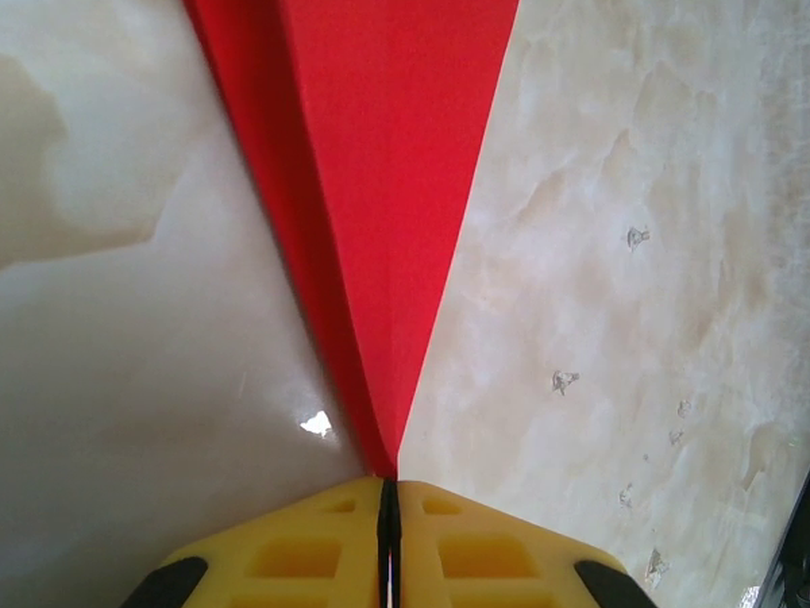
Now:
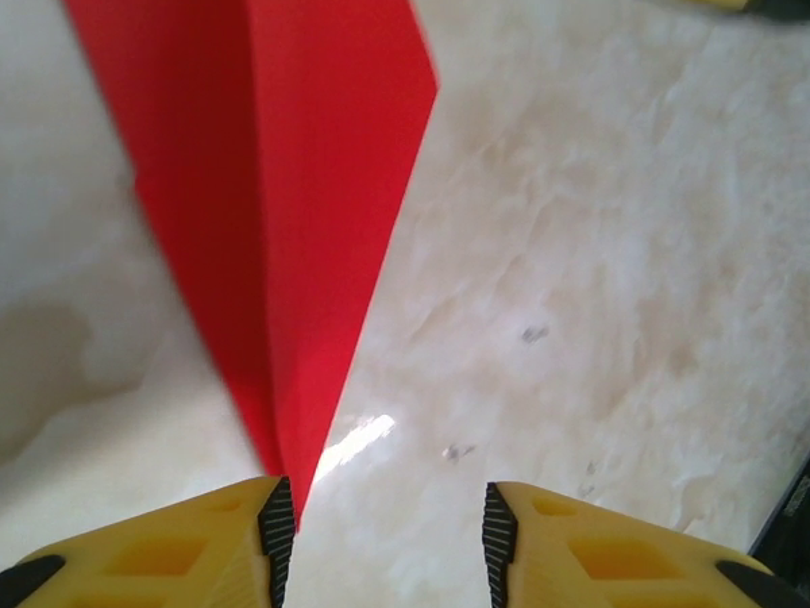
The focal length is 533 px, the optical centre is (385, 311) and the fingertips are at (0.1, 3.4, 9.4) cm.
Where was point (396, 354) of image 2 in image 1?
[500, 238]
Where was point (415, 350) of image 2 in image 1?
[520, 235]
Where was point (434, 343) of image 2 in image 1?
[540, 229]
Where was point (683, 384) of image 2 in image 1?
[756, 317]
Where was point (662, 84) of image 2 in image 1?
out of view
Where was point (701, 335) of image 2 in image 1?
[770, 264]
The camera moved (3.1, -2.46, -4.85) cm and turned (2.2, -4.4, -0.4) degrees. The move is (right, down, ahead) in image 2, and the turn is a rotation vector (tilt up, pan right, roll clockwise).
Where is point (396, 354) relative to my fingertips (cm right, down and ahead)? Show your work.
In image 1: (500, 238)
Lens distortion: small
Corrected for the turn = (500, 238) rotated by (-2.2, 4.4, 0.4) degrees = (543, 258)
Disparity in x = 543 - 396 = 147 px
Pixels from centre = 543 - 385 = 158 px
Depth = (focal length * move right - pixels from centre * move ahead) / disparity = (533 * 3.1 - 158 * (-4.85)) / 147 = (1652.3 - (-766.3)) / 147 = 2418.6 / 147 = 16.5 cm
Right of the camera = (x - centre x) * depth / focal length = (396 - 385) * 16.5 / 533 = 0.3 cm
Down from the camera = (y - centre y) * depth / focal length = (354 - 311) * 16.5 / 533 = 1.3 cm
Offset = (right, down, depth) - fingertips = (0.3, 1.3, 16.5) - (0.1, 3.4, 9.4) = (0.2, -2.1, 7.1) cm
Would the fingertips close on that exact spot? no
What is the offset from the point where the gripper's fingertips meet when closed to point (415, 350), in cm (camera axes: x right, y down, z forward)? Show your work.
In image 1: (520, 235)
Lens distortion: small
Corrected for the turn = (520, 235) rotated by (-2.2, 4.4, 0.4) degrees = (564, 255)
Disparity in x = 564 - 415 = 149 px
Pixels from centre = 564 - 385 = 179 px
Depth = (focal length * move right - pixels from centre * move ahead) / disparity = (533 * 3.1 - 179 * (-4.85)) / 149 = (1652.3 - (-868.15)) / 149 = 2520.45 / 149 = 16.9 cm
Right of the camera = (x - centre x) * depth / focal length = (415 - 385) * 16.9 / 533 = 1.0 cm
Down from the camera = (y - centre y) * depth / focal length = (350 - 311) * 16.9 / 533 = 1.2 cm
Offset = (right, down, depth) - fingertips = (1.0, 1.2, 16.9) - (0.1, 3.4, 9.4) = (0.9, -2.2, 7.5) cm
Would the fingertips close on that exact spot? no
